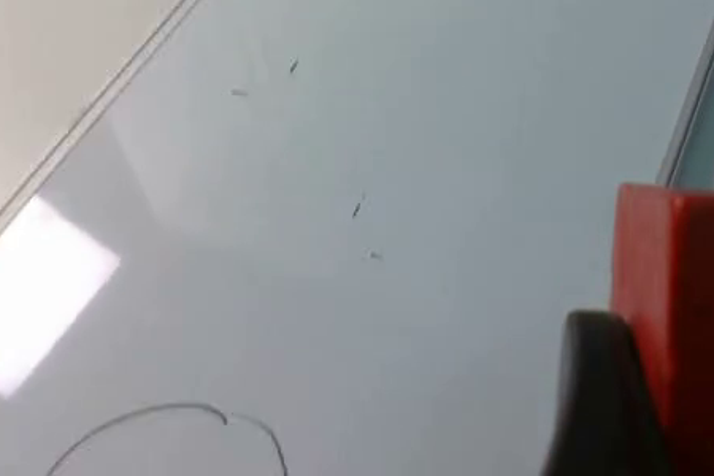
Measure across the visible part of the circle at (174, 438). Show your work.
Real span ≈ 10.5 cm
Endpoints: (81, 438), (276, 438)
Apparent span = 276 - 81 = 195 px
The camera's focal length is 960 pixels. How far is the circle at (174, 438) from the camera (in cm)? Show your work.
Depth = focal length * real span / apparent span = 960 * 10.5 / 195 = 51.7 cm
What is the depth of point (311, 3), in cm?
72.5
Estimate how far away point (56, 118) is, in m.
0.68
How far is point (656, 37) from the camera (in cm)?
68.1
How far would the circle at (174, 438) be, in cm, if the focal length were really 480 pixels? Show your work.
Depth = focal length * real span / apparent span = 480 * 10.5 / 195 = 25.8 cm
